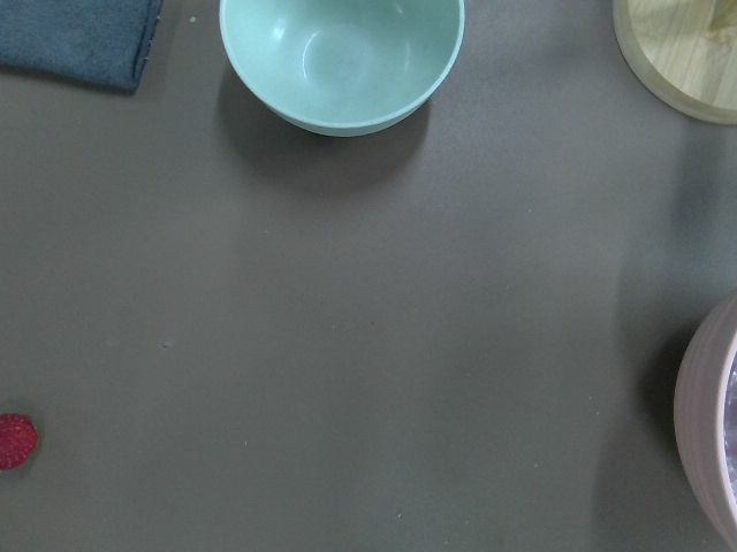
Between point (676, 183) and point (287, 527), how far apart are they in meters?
0.321

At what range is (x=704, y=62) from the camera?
13.16 inches

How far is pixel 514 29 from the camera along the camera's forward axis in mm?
349

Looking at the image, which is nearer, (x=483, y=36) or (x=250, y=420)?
(x=250, y=420)

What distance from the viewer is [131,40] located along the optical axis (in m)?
0.329

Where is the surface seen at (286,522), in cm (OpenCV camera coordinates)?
(-4.8, 14.6, 31.1)

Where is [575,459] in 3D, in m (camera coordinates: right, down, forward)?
(0.124, 0.111, 0.318)

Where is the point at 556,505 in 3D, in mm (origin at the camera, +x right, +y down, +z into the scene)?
(112, 138, 315)

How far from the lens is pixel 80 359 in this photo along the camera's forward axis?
0.318 meters

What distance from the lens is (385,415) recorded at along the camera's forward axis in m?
0.319

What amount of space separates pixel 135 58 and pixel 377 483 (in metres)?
0.300

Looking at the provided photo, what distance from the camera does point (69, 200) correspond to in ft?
1.081

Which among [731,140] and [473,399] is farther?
[731,140]

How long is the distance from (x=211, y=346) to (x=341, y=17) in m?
0.223

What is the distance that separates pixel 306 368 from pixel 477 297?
11.3 cm

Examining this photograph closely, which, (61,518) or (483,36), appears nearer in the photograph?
(61,518)

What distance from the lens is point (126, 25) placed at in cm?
33.1

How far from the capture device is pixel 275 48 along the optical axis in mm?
327

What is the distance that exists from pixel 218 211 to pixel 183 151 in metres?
0.045

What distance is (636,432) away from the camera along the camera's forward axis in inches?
12.61

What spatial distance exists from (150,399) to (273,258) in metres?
0.112
